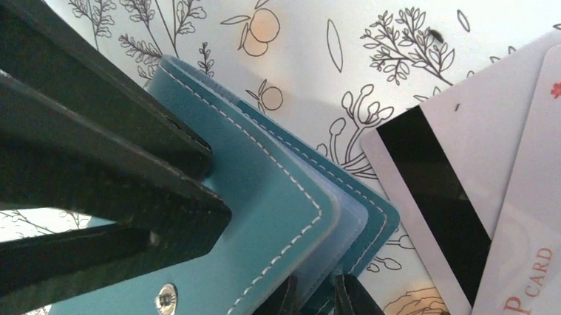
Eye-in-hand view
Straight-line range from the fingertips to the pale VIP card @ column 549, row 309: 2.4in.
